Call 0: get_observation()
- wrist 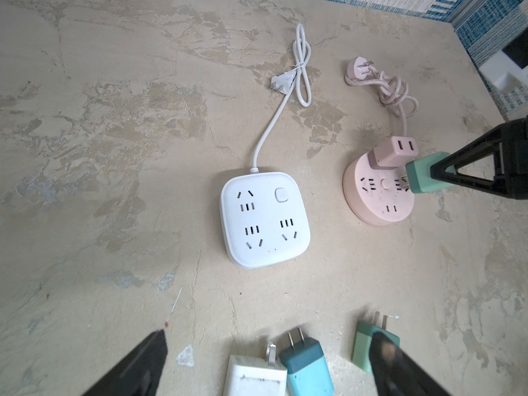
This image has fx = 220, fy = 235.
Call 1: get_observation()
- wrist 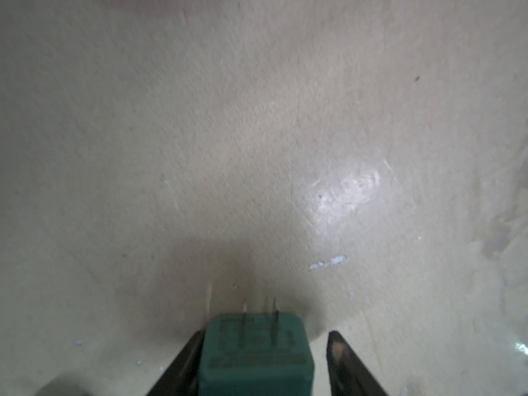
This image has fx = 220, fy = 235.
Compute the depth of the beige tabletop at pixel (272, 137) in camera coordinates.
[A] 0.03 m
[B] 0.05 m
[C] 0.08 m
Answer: C
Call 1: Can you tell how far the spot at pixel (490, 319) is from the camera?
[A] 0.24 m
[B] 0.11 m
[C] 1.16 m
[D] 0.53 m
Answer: B
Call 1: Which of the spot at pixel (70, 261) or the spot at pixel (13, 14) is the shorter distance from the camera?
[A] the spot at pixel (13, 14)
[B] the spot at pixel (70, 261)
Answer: A
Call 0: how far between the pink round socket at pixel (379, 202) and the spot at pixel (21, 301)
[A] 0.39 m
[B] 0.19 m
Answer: A
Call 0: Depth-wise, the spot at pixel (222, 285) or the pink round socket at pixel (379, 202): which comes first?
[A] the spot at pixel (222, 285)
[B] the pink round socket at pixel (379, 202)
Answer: A
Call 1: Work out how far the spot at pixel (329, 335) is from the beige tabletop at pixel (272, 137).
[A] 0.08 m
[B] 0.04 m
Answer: A
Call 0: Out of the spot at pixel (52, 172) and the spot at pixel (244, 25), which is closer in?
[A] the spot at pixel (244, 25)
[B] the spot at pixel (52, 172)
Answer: B
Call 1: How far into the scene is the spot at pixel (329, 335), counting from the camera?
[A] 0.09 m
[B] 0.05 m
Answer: A
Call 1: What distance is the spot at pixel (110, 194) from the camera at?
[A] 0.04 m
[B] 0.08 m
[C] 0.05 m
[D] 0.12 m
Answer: B
